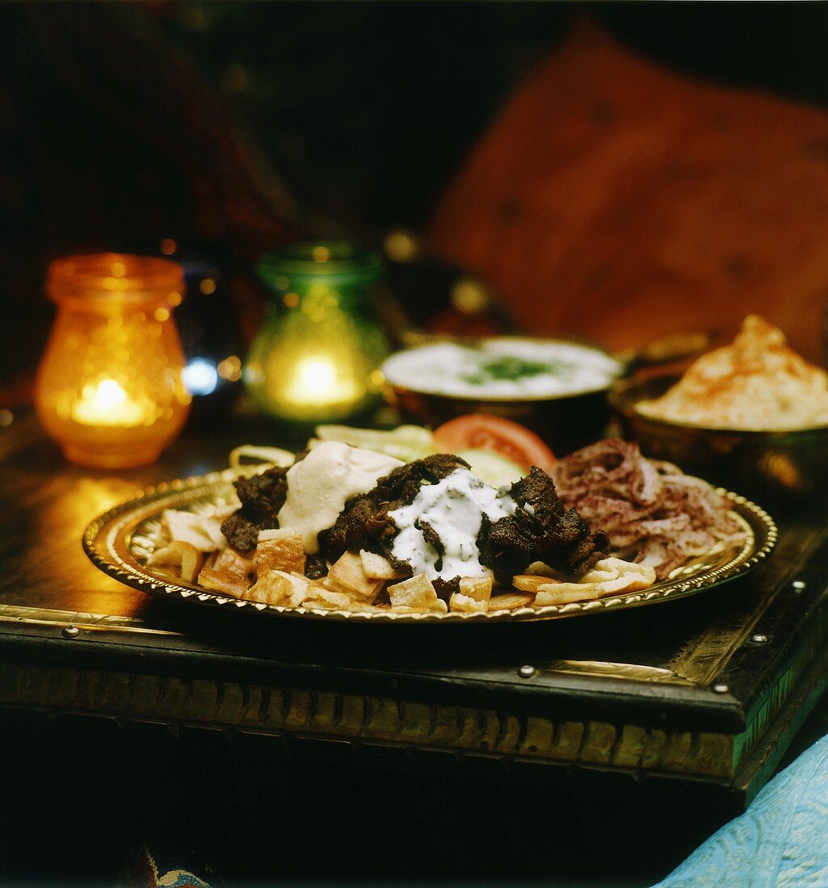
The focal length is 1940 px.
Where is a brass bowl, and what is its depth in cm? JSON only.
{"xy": [528, 411], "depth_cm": 99.9}
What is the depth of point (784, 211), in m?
1.28
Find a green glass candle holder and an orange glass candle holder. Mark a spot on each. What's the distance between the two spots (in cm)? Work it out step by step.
Green glass candle holder: pixel (319, 334), depth ~ 107.8 cm
Orange glass candle holder: pixel (113, 360), depth ~ 102.8 cm
Gap in the image plane ~ 10.8 cm
Depth gap = 107.8 - 102.8 = 5.0 cm
Total distance = sqrt(gap in the image plane**2 + depth gap**2) = sqrt(10.8**2 + 5.0**2) = 11.9 cm
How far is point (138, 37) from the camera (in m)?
1.30
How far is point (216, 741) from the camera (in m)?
0.81
